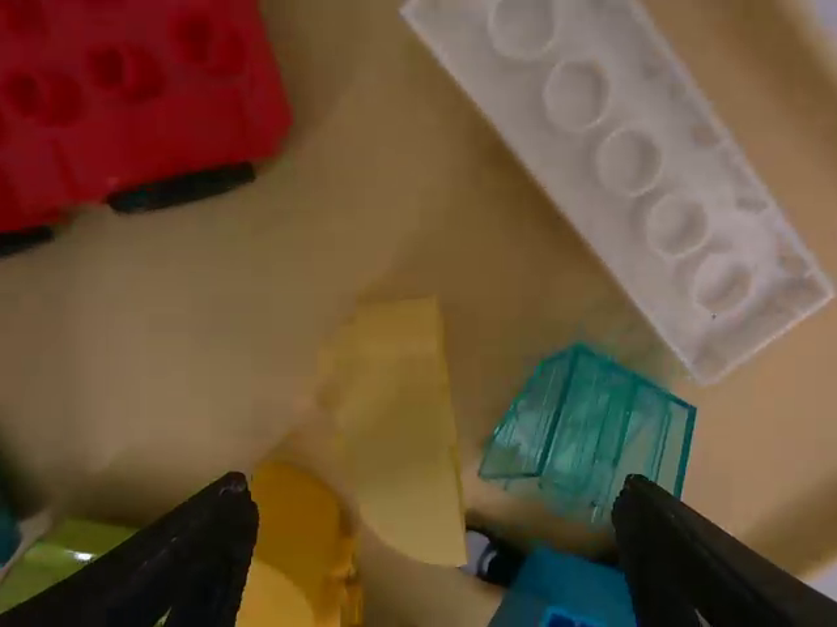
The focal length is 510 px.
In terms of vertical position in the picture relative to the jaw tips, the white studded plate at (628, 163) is further up.
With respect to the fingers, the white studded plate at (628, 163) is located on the right.
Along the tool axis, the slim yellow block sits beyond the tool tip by 0.5 centimeters.
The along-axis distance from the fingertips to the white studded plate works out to 3.3 centimeters.
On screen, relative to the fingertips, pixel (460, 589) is lower.
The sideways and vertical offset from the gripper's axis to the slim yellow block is 0.6 centimeters left and 1.1 centimeters up.
